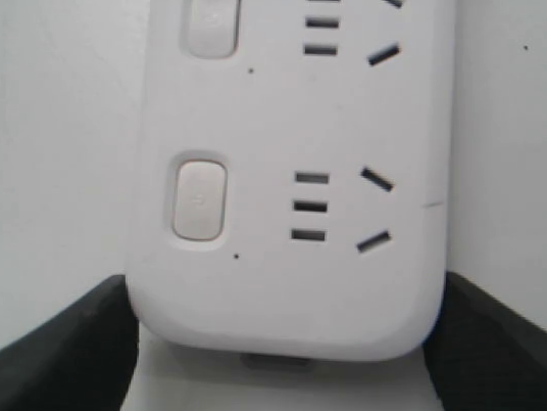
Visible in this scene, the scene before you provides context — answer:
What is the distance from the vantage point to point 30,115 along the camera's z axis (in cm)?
14.7

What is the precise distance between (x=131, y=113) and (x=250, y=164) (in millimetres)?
51

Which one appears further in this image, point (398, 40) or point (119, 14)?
point (119, 14)

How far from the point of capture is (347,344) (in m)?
0.107

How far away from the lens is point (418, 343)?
108 mm

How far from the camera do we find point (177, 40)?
0.118 meters

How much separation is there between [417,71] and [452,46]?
10mm

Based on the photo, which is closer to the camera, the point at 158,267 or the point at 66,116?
the point at 158,267

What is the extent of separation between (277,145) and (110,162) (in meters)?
0.057

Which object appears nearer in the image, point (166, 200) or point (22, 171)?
point (166, 200)

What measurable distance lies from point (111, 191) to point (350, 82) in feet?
0.243

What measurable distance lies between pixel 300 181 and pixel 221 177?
0.018 meters

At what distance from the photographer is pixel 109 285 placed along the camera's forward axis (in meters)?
0.109

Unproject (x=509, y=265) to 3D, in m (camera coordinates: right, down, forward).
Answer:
(0.063, 0.016, 0.135)

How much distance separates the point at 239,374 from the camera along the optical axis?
13.7 centimetres

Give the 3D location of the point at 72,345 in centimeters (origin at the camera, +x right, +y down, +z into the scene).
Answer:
(-3.4, 2.3, 8.6)

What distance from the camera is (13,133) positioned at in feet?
0.480

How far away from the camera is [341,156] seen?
0.111 m

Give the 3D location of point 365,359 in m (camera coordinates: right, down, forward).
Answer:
(0.020, 0.033, 0.108)

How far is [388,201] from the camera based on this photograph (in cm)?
11.0

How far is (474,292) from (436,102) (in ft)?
0.137
